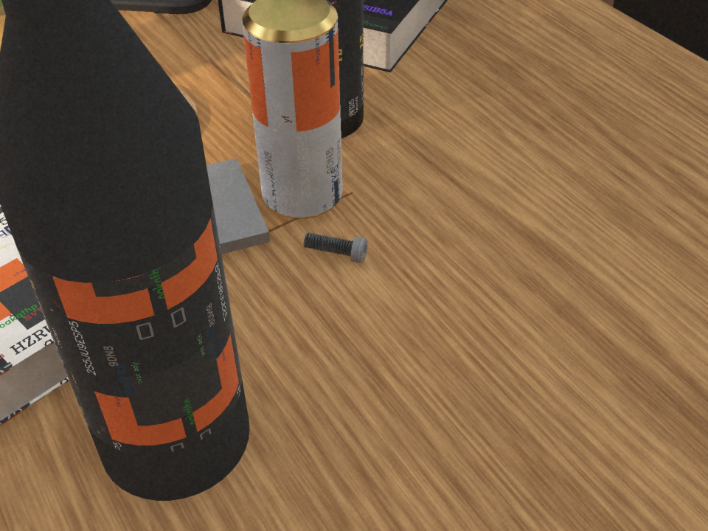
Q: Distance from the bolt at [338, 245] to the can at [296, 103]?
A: distance from the can at [296, 103] to the bolt at [338, 245] is roughly 9.0 centimetres
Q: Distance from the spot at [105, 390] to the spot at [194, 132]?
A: distance from the spot at [194, 132] to the spot at [105, 390] is roughly 11.9 centimetres
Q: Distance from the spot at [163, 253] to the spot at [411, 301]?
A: distance from the spot at [411, 301] to the spot at [163, 253] is roughly 22.1 centimetres
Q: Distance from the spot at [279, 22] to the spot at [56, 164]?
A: distance from the spot at [56, 164] to the spot at [279, 22] is roughly 22.0 centimetres
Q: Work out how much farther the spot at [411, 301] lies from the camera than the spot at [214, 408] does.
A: The additional distance from the camera to the spot at [411, 301], beyond the spot at [214, 408], is 11.9 centimetres.
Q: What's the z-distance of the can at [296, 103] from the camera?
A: The z-distance from the camera to the can at [296, 103] is 49.0 centimetres.
